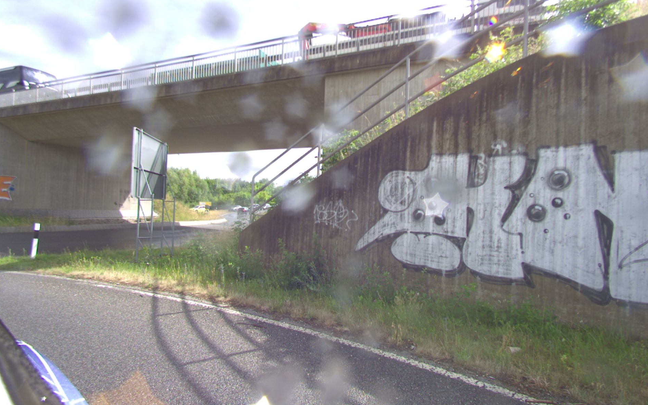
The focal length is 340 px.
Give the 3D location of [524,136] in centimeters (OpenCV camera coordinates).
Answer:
(284, -91, 485)

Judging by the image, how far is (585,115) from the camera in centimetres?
441

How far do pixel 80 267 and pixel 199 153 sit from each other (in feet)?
60.8

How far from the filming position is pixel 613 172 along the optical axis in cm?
420

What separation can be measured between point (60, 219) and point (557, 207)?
89.2 ft

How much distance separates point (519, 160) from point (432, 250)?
5.95 feet

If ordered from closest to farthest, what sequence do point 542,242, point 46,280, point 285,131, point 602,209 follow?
point 602,209 < point 542,242 < point 46,280 < point 285,131

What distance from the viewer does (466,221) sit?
17.3 feet

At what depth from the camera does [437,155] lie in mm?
5617

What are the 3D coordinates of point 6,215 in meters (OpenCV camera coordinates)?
(-18.71, 0.72, 20.05)

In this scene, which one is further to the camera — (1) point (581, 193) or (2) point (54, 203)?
(2) point (54, 203)

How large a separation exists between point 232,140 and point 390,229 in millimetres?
15908

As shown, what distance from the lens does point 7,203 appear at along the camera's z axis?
20479 mm

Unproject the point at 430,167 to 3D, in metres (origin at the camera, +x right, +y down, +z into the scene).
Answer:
(1.78, -0.57, 5.72)

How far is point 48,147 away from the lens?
73.9 ft

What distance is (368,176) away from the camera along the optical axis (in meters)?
6.40

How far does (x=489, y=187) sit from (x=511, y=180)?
309 mm

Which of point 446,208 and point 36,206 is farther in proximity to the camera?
point 36,206

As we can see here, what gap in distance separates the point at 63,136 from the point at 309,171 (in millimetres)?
18890

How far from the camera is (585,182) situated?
4391 millimetres

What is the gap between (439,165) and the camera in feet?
18.4

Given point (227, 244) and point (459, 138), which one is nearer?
point (459, 138)

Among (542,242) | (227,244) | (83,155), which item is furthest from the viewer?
(83,155)
